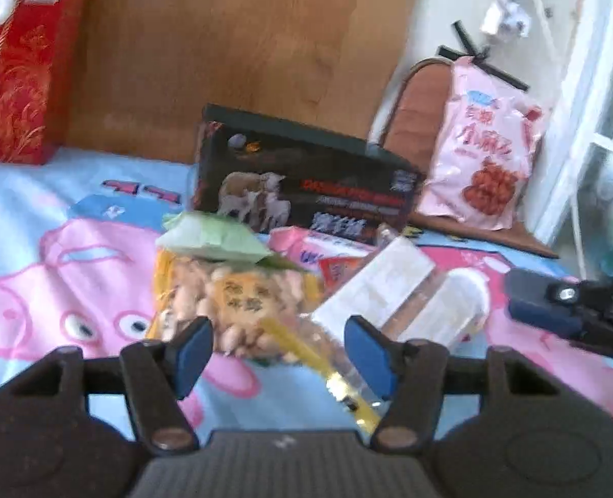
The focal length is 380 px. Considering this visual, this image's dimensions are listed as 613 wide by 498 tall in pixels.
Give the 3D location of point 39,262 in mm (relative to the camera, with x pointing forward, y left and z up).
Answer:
(183, 156, -9)

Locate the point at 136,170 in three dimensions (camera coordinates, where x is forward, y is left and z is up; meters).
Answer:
(0.361, 0.175, 0.080)

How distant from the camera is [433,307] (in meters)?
0.19

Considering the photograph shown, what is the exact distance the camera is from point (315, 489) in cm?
4.8

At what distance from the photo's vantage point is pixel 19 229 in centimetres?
20.1

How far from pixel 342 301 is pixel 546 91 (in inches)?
27.53

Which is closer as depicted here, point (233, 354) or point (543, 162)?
point (233, 354)

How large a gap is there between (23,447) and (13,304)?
146 mm

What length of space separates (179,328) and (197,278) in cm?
3.0

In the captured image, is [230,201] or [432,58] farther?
[432,58]

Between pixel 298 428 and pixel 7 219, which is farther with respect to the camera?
pixel 7 219

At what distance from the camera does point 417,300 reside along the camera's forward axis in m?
0.19

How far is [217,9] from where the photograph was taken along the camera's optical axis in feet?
1.24

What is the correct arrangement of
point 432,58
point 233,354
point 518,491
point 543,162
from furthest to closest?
1. point 543,162
2. point 432,58
3. point 233,354
4. point 518,491

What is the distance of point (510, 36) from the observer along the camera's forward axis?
1.564 feet

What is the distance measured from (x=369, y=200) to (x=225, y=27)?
274mm

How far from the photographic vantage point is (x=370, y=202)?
13.01 inches

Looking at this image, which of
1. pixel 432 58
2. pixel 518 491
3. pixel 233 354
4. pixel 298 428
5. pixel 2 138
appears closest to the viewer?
pixel 518 491

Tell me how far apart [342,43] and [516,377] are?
18.11 inches

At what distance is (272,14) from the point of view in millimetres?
396

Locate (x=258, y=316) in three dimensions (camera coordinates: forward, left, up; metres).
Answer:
(0.186, 0.024, -0.033)

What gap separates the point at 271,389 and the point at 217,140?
7.14 inches

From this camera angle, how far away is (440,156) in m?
0.50
